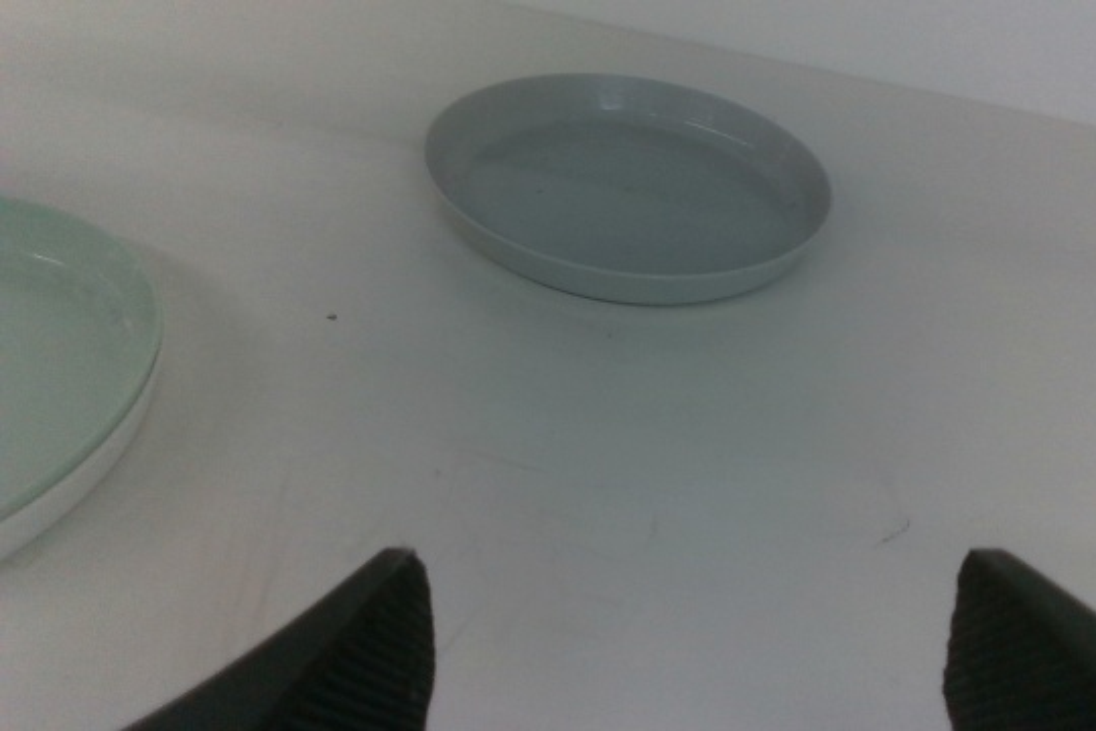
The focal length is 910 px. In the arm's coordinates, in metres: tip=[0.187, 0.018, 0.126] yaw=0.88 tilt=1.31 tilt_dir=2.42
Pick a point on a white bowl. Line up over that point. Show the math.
White bowl: pixel (51, 510)
Going straight down, the gripper lands: below the image
Error right in the image ≈ -0.159 m
Error up in the image ≈ 0.102 m
Image right, in the arm's axes = (cos(yaw), sin(yaw)) = (cos(0.88), sin(0.88)) = (0.637, 0.771)
Image up, in the arm's axes = (-sin(yaw), cos(yaw)) = (-0.771, 0.637)
Move = error right × image right + error up × image up = -0.159 × (0.637, 0.771) + 0.102 × (-0.771, 0.637) = (-0.180, -0.058) m
Goal = tip + move = (0.187, 0.018) + (-0.180, -0.058) = (0.007, -0.040) m
Distance to move = √((-0.180)² + (-0.058)²) = 0.189 m
Lined up to begin with (within 0.02 m)? 0.189 ≥ 0.02, so no
